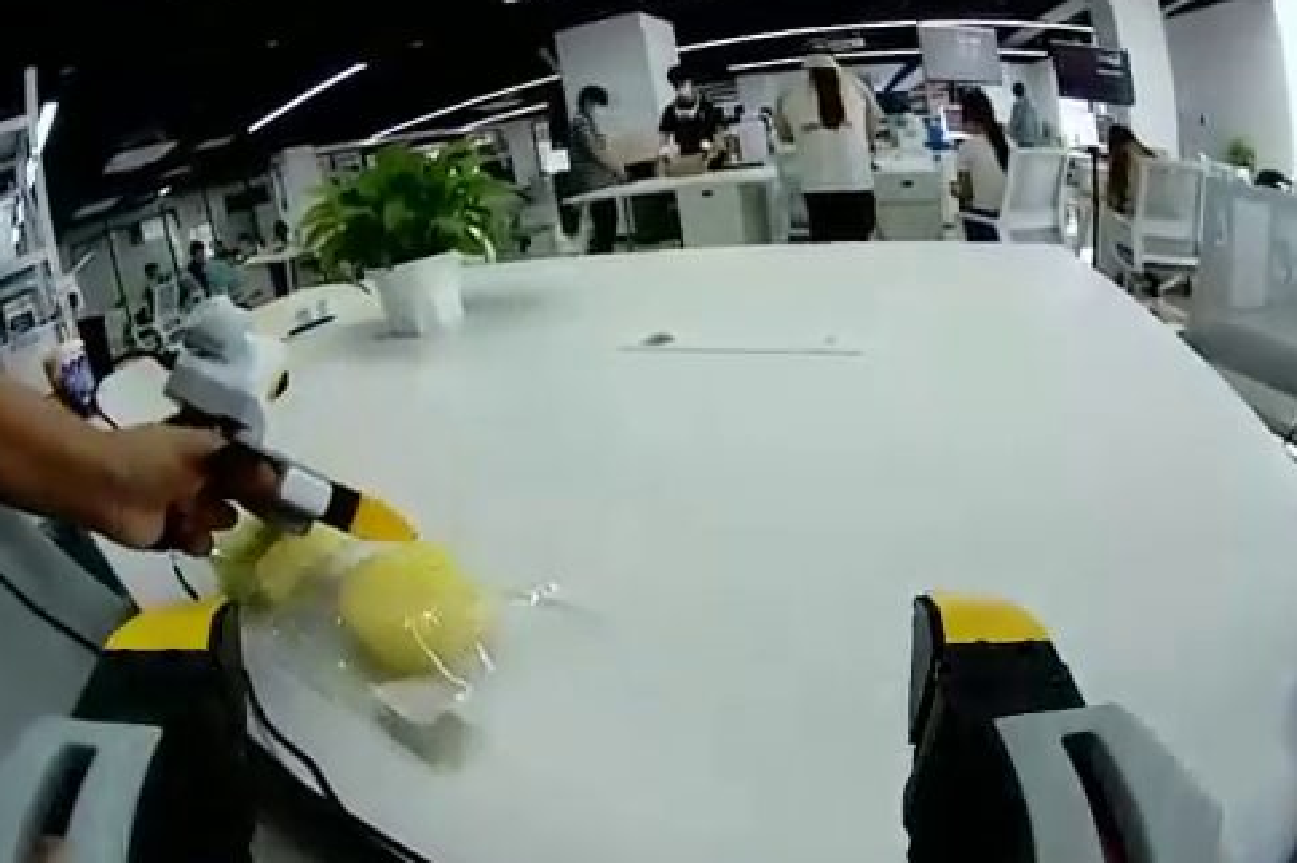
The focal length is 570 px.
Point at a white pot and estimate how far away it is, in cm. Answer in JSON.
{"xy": [422, 290], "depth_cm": 90.9}
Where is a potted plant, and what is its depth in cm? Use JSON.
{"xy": [397, 223], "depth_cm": 83.1}
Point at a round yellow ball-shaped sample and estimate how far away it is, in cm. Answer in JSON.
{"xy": [416, 612], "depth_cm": 26.0}
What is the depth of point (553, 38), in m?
5.125
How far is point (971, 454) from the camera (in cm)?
33.9
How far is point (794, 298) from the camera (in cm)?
76.5
